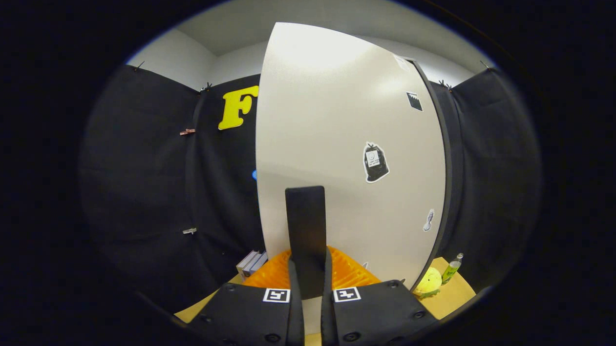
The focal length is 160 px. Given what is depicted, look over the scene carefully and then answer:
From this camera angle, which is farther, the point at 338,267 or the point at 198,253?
the point at 198,253

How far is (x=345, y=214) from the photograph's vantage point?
0.467 feet

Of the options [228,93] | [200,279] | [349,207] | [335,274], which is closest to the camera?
[335,274]

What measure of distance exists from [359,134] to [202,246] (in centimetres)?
99.8

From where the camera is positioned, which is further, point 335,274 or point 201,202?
point 201,202

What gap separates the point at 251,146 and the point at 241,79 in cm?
58.2

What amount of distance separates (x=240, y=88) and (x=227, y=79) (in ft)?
0.82

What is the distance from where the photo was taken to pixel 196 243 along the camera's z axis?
2.175ft

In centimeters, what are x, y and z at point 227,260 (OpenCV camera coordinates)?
(-49.2, 59.7, 73.4)

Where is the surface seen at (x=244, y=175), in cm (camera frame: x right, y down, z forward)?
(-33.7, 1.2, 80.4)

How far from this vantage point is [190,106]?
765mm

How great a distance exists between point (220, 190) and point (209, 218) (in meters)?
0.20

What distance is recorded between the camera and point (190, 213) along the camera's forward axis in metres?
0.69

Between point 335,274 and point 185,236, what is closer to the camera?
point 335,274

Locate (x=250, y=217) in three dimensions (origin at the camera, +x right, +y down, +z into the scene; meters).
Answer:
(-0.306, 0.268, 0.784)

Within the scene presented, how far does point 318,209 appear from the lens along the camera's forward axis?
0.12 metres

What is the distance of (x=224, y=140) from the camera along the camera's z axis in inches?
32.26

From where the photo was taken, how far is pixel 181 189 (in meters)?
0.69

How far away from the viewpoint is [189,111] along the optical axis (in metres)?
0.76

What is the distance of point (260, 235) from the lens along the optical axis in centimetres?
77.8

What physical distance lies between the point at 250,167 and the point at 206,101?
0.67 meters

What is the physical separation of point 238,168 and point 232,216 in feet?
0.99

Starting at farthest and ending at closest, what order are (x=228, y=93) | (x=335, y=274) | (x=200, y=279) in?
(x=228, y=93) > (x=200, y=279) > (x=335, y=274)
